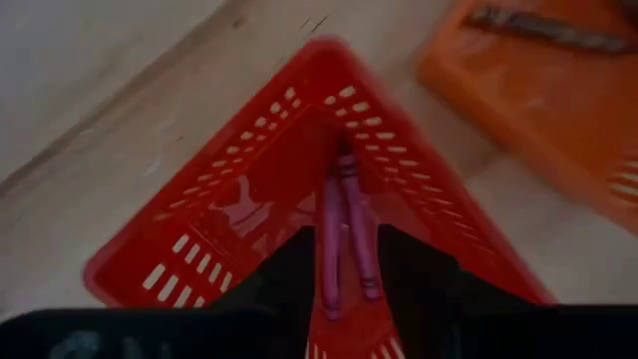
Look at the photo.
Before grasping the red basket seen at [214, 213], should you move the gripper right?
No.
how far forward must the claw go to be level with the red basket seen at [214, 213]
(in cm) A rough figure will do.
~5cm.
